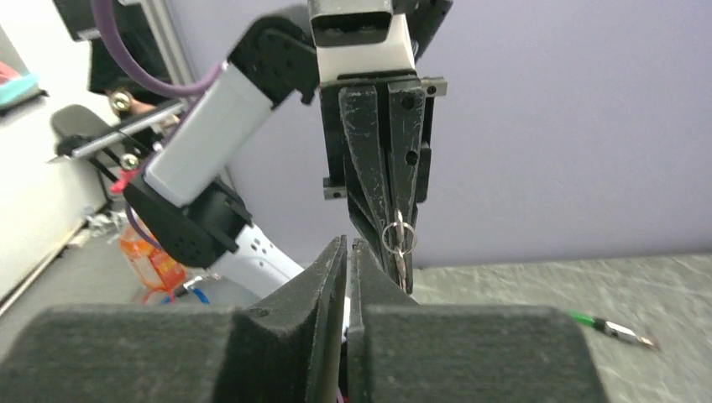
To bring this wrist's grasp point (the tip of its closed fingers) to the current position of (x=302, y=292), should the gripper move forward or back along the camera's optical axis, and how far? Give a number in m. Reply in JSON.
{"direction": "back", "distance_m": 0.061}

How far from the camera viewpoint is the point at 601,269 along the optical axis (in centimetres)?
72.3

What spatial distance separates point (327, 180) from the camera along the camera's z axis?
27.9 centimetres

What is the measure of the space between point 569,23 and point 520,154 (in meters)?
0.220

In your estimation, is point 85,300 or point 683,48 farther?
point 85,300

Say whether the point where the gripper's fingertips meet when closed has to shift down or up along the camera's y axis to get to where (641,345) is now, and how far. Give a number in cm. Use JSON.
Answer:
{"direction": "down", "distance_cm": 21.6}

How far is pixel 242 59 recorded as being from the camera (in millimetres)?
288

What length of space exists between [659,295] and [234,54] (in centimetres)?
79.1

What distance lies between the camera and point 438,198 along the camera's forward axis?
73.3 cm

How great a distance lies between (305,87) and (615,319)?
65.9cm

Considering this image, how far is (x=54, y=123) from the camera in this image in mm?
2591

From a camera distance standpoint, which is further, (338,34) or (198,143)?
(198,143)

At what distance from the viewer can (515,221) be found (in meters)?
0.749

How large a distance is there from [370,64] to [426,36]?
0.267 feet

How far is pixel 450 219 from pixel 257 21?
581 mm

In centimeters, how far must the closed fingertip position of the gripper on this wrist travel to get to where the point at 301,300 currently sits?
6.7

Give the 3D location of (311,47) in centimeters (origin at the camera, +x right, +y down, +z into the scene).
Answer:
(-3.8, -11.5, 27.5)

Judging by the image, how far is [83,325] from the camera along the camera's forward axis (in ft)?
0.107

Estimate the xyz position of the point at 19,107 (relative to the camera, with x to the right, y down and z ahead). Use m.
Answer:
(-2.254, -0.604, 2.372)

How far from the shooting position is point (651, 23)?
21.33 inches

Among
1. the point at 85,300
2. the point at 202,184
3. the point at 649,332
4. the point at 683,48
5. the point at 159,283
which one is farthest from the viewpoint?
the point at 85,300

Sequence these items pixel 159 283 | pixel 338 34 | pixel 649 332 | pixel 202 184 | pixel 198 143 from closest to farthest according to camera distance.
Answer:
pixel 338 34
pixel 198 143
pixel 202 184
pixel 649 332
pixel 159 283

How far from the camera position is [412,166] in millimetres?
223

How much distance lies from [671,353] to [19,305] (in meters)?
2.917

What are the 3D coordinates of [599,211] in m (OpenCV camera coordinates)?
(0.474, 0.023, 0.725)

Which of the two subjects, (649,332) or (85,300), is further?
(85,300)

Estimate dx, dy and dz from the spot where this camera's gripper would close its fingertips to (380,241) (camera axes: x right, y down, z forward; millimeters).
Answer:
(18, 8, 89)
